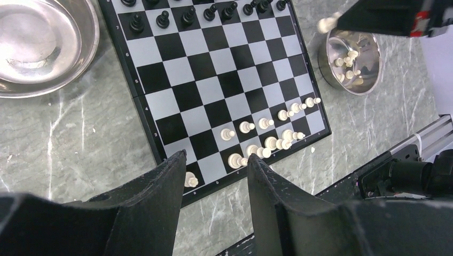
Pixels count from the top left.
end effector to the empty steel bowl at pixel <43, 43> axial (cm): 14.0
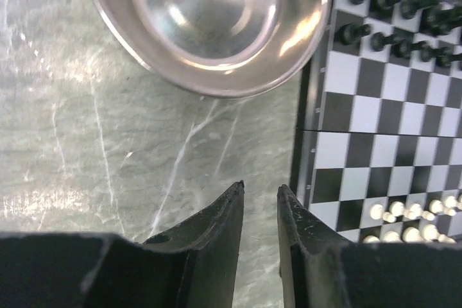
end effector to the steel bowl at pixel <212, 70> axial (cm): 8.4
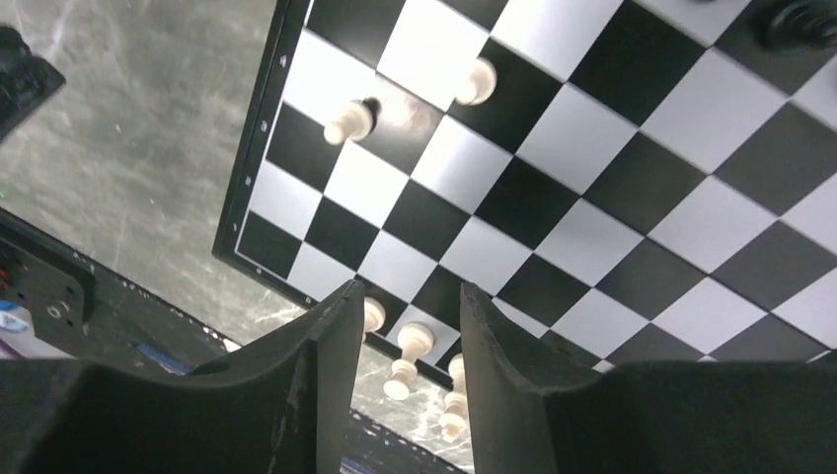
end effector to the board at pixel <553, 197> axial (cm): 4.2
